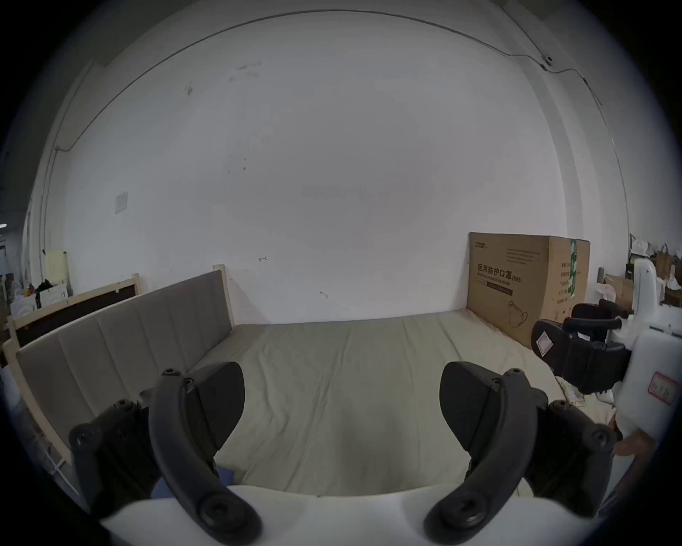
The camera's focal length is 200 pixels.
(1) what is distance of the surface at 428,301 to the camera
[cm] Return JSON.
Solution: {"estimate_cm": 115.4}
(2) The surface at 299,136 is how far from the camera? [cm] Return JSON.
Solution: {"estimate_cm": 95.8}
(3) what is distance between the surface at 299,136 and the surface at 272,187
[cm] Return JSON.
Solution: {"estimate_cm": 33.9}
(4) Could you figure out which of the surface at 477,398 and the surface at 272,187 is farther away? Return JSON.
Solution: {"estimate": "surface at 272,187"}
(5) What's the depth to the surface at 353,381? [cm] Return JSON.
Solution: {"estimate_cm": 61.3}
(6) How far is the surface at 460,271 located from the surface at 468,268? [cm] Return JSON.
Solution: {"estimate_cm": 6.4}
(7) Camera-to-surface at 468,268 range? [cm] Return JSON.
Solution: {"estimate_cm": 113.0}
